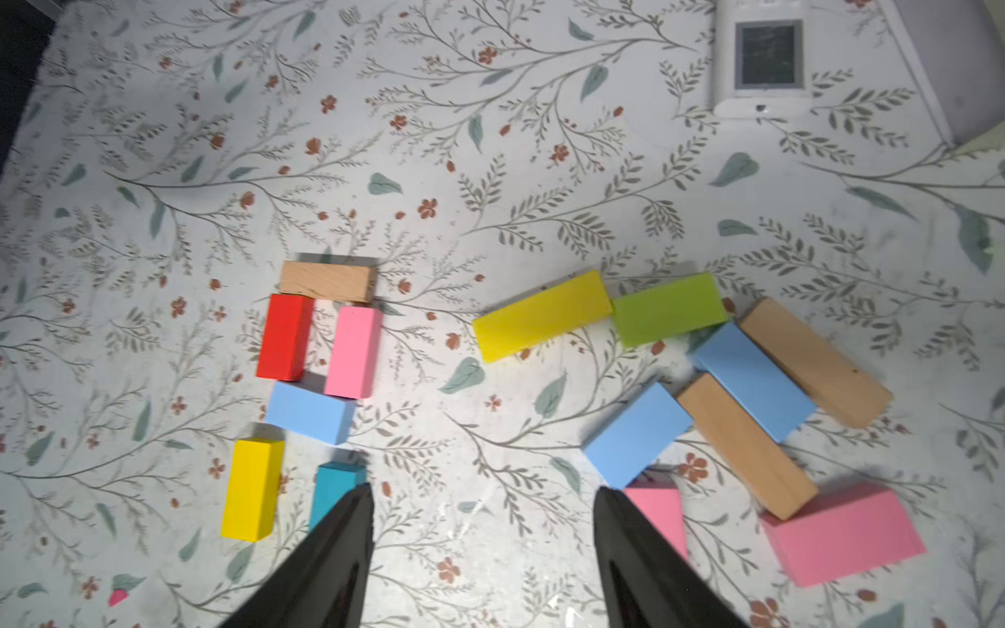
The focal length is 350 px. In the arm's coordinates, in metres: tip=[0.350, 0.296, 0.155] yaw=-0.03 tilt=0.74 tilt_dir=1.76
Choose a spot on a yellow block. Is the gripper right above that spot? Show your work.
Yellow block: pixel (573, 304)
Spot straight below the gripper: (531, 448)
Gap right in the image ≈ 0.030 m
Gap up in the image ≈ 0.085 m
Image right, in the arm's axes = (cos(yaw), sin(yaw)) = (cos(-0.03), sin(-0.03)) = (1.000, -0.030)
Image up, in the arm's axes = (-sin(yaw), cos(yaw)) = (0.030, 1.000)
Move = gap right × image right + gap up × image up = 0.030 × (1.000, -0.030) + 0.085 × (0.030, 1.000) = (0.033, 0.084) m
Target = tip + move = (0.350, 0.296) + (0.033, 0.084) = (0.383, 0.380) m
Distance to move = √(0.033² + 0.084²) = 0.090 m
Lined up (within 0.02 m)? 0.090 ≥ 0.02, so no
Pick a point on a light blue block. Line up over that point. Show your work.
Light blue block: pixel (629, 441)
Spot straight below the gripper: (531, 448)
Gap right in the image ≈ 0.058 m
Gap up in the image ≈ 0.006 m
Image right, in the arm's axes = (cos(yaw), sin(yaw)) = (cos(-0.03), sin(-0.03)) = (1.000, -0.030)
Image up, in the arm's axes = (-sin(yaw), cos(yaw)) = (0.030, 1.000)
Move = gap right × image right + gap up × image up = 0.058 × (1.000, -0.030) + 0.006 × (0.030, 1.000) = (0.058, 0.004) m
Target = tip + move = (0.350, 0.296) + (0.058, 0.004) = (0.408, 0.300) m
Distance to move = √(0.058² + 0.004²) = 0.058 m
Lined up before the move (within 0.02 m)? 0.058 ≥ 0.02, so no
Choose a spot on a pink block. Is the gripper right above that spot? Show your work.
Pink block: pixel (853, 533)
Spot straight below the gripper: (531, 448)
Gap right in the image ≈ 0.163 m
Gap up in the image ≈ -0.033 m
Image right, in the arm's axes = (cos(yaw), sin(yaw)) = (cos(-0.03), sin(-0.03)) = (1.000, -0.030)
Image up, in the arm's axes = (-sin(yaw), cos(yaw)) = (0.030, 1.000)
Move = gap right × image right + gap up × image up = 0.163 × (1.000, -0.030) + (-0.033) × (0.030, 1.000) = (0.162, -0.038) m
Target = tip + move = (0.350, 0.296) + (0.162, -0.038) = (0.512, 0.258) m
Distance to move = √(0.162² + (-0.038)²) = 0.166 m
Lined up (within 0.02 m)? 0.166 ≥ 0.02, so no
